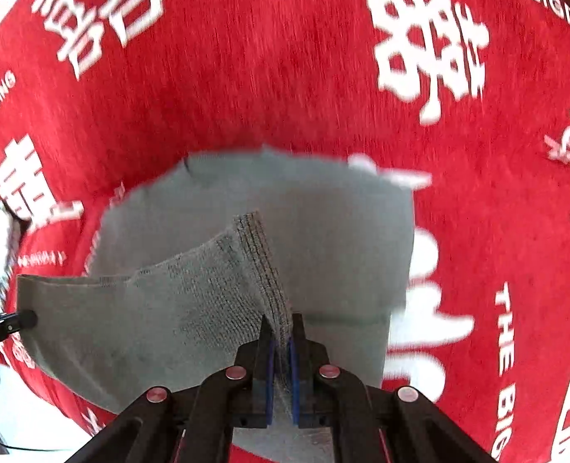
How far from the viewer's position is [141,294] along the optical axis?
158mm

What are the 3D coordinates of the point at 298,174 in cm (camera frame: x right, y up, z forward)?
(1.7, 7.3, 32.1)

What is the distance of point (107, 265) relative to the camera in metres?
0.31

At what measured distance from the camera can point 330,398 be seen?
0.07 meters

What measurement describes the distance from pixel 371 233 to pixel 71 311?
0.30m

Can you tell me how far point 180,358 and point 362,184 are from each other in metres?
0.26

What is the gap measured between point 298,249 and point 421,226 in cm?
14.4

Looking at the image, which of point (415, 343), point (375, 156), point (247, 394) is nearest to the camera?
point (247, 394)

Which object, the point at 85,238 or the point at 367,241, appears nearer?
the point at 367,241

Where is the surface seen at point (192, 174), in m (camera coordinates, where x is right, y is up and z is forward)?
(-0.138, 0.088, 0.363)

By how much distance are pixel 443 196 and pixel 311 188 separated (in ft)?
0.55

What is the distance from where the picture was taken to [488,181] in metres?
0.27

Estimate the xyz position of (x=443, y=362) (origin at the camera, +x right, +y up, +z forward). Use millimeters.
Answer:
(158, -124, 192)

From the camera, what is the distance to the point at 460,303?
217 millimetres

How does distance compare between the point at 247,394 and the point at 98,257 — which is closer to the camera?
the point at 247,394

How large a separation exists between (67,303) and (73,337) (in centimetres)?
3.1

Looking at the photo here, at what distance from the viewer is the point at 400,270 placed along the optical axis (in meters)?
0.24

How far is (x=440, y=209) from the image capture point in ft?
0.88

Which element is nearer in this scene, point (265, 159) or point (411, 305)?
point (411, 305)

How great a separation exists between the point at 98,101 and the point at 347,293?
1.308 feet

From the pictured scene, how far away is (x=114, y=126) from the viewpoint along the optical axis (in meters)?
0.29

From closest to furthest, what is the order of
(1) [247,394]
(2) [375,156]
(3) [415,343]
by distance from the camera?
(1) [247,394], (3) [415,343], (2) [375,156]

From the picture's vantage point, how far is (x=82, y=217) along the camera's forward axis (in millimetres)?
446
